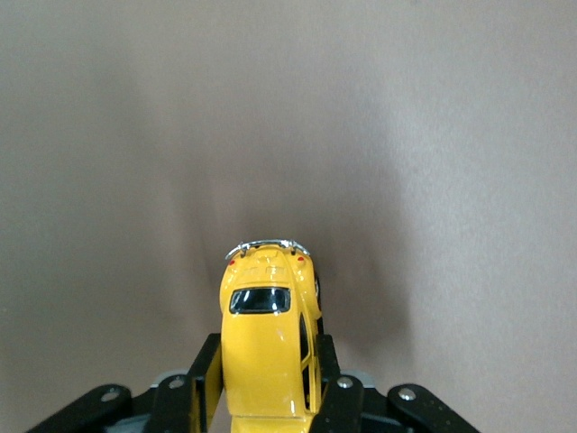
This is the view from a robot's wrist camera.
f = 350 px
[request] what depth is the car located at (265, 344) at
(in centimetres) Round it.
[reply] Its depth is about 14cm.
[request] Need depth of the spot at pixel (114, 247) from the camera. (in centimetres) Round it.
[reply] Maybe 19cm.
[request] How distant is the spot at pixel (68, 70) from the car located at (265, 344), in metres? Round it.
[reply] Around 0.18m.
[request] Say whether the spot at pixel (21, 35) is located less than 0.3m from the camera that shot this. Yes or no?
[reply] yes
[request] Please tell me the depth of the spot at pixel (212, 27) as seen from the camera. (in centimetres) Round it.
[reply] Roughly 17cm from the viewpoint.
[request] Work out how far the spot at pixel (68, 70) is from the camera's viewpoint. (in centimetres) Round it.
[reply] The camera is 19cm from the spot at pixel (68, 70).
